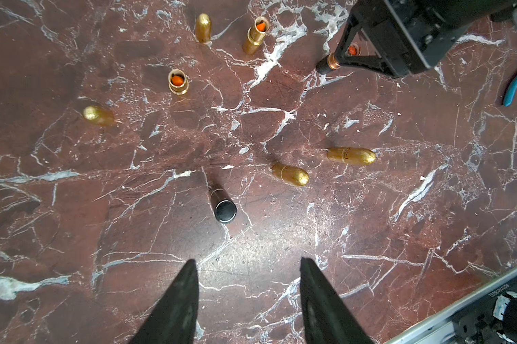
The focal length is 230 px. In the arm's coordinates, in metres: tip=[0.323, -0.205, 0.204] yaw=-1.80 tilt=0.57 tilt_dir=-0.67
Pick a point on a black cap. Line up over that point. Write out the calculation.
Black cap: at (225, 209)
Spot straight below the gripper: (216, 206)
Error right in the image ≈ 0.008 m
Error up in the image ≈ -0.003 m
Image right, in the arm's axes = (cos(yaw), sin(yaw)) = (cos(-1.80), sin(-1.80)) = (-0.227, -0.974)
Image up, in the arm's axes = (-sin(yaw), cos(yaw)) = (0.974, -0.227)
Move = error right * image right + error up * image up = 0.008 * (-0.227, -0.974) + (-0.003) * (0.974, -0.227) = (-0.005, -0.007) m
New position = tip + move = (0.323, -0.205) + (-0.005, -0.007) = (0.318, -0.212) m
Distance to move = sqrt((-0.005)^2 + (-0.007)^2) = 0.009 m
Lined up before moving (within 0.02 m)? 0.009 < 0.02, so yes
